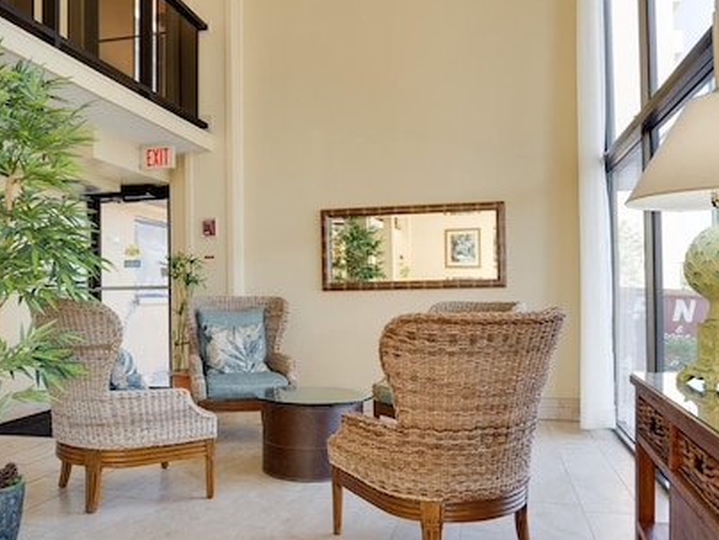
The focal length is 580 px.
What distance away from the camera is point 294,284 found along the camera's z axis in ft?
18.2

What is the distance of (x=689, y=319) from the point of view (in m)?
2.97

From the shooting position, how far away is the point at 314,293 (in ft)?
18.1

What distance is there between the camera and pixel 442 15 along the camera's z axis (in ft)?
17.5

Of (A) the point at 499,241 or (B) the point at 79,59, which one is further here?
(A) the point at 499,241

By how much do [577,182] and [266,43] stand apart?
3196 mm

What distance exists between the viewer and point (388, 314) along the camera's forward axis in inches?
210

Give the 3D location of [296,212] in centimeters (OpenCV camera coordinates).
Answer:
(-61, -54, 559)

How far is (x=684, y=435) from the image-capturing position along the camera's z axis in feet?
4.55

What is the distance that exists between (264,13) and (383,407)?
4009mm

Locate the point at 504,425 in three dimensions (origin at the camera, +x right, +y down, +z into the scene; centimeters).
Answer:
(55, 60, 225)

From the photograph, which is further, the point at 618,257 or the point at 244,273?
the point at 244,273

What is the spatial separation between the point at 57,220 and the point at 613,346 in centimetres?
399

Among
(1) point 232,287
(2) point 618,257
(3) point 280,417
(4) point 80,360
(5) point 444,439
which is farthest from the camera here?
(1) point 232,287

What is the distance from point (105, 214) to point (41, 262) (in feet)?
13.3

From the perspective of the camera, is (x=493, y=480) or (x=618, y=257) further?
(x=618, y=257)

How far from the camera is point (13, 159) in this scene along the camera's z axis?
2342mm

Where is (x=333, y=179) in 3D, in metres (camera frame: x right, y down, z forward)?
(-0.25, -0.85, 5.51)

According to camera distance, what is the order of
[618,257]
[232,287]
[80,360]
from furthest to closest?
[232,287] > [618,257] > [80,360]

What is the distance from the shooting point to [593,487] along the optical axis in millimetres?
3313

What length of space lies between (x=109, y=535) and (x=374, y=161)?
12.4 ft

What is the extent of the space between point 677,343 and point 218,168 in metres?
4.25

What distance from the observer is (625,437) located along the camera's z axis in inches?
166
